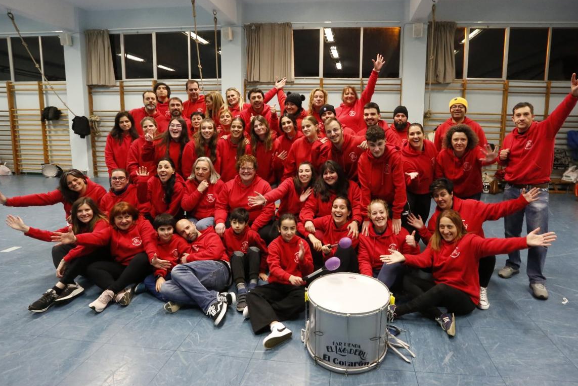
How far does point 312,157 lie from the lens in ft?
12.0

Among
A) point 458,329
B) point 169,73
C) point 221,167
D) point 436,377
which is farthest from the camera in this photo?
point 169,73

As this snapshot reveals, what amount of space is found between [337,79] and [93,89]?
21.3 ft

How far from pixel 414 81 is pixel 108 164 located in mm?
6492

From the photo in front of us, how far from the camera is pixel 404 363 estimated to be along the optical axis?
6.98 ft

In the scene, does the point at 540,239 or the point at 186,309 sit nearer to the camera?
the point at 540,239

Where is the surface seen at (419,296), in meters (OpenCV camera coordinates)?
(0.97, 0.77, 2.58)

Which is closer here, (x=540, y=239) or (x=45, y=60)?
(x=540, y=239)

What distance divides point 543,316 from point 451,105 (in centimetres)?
224

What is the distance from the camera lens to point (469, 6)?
7.61 meters

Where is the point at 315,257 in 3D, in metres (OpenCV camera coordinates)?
(0.25, 0.60, 3.23)

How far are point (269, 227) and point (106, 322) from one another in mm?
1596

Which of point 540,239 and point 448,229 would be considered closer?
point 540,239

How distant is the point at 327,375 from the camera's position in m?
2.03

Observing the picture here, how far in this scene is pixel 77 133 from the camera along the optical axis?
9.14 metres

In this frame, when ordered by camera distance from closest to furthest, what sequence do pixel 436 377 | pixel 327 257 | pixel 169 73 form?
pixel 436 377 → pixel 327 257 → pixel 169 73

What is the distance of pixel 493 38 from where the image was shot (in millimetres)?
7954

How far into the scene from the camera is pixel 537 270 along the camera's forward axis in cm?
304

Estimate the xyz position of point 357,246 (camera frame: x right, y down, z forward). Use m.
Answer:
(0.62, 0.48, 3.10)

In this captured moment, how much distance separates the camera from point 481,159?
323cm

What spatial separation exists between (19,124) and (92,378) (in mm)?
10935

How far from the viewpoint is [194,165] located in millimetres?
3808

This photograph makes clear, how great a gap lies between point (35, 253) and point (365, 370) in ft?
12.8
